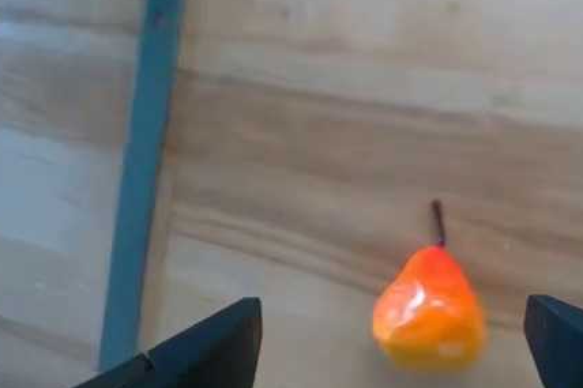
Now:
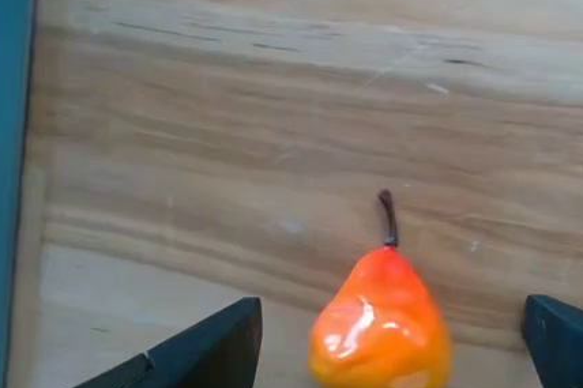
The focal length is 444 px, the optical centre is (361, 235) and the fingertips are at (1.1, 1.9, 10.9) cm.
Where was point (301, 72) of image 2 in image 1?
[374, 108]
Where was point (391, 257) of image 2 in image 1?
[438, 253]
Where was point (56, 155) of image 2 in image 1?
[182, 168]
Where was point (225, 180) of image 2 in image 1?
[311, 190]
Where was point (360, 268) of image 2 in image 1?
[414, 261]
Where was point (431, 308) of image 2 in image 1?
[470, 291]
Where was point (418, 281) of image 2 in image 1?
[459, 272]
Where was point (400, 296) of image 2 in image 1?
[444, 283]
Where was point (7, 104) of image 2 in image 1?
[149, 129]
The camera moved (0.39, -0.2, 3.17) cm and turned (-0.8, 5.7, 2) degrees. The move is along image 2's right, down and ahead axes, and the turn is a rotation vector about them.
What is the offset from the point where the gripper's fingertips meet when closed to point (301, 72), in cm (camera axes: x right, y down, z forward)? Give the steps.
Same point in image 1: (374, 108)
Lens distortion: small
Without the rotation = (374, 108) rotated by (0.8, -5.7, -2) degrees = (325, 101)
Parallax in y = 101 - 72 = 29 px
Pixels from centre = 101 - 235 = -134 px
Depth = (focal length * move down - pixels from centre * move ahead) / parallax = (444 * (-0.2) - (-134) * 3.17) / 29 = (-88.8 - (-424.78)) / 29 = 335.98 / 29 = 11.6 cm
Right of the camera = (x - centre x) * depth / focal length = (301 - 361) * 11.6 / 444 = -1.6 cm
Down from the camera = (y - centre y) * depth / focal length = (72 - 235) * 11.6 / 444 = -4.3 cm
Offset = (right, down, depth) - fingertips = (-1.6, -4.3, 11.6) - (1.1, 1.9, 10.9) = (-2.7, -6.2, 0.7) cm
Would the fingertips close on that exact spot? no
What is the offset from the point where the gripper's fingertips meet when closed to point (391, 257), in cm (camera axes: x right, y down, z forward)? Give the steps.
Same point in image 1: (438, 253)
Lens distortion: small
Without the rotation = (438, 253) rotated by (0.8, -5.7, -2) degrees = (394, 245)
Parallax in y = 245 - 257 = -12 px
Pixels from centre = 245 - 235 = 10 px
Depth = (focal length * move down - pixels from centre * move ahead) / parallax = (444 * (-0.2) - 10 * 3.17) / (-12) = (-88.8 - 31.7) / (-12) = -120.5 / (-12) = 10.0 cm
Right of the camera = (x - centre x) * depth / focal length = (391 - 361) * 10.0 / 444 = 0.7 cm
Down from the camera = (y - centre y) * depth / focal length = (257 - 235) * 10.0 / 444 = 0.5 cm
Offset = (right, down, depth) - fingertips = (0.7, 0.5, 10.0) - (1.1, 1.9, 10.9) = (-0.4, -1.4, -0.9) cm
Would the fingertips close on that exact spot? maybe
